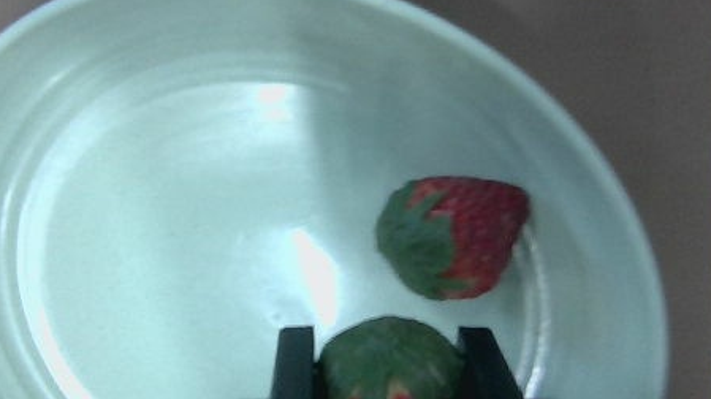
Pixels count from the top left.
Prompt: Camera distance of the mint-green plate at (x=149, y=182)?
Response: 200 millimetres.

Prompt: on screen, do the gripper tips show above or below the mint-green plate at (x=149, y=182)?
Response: Below.

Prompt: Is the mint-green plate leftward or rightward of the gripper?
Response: Left.

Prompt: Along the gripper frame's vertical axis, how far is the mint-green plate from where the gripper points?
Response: 33 millimetres up.

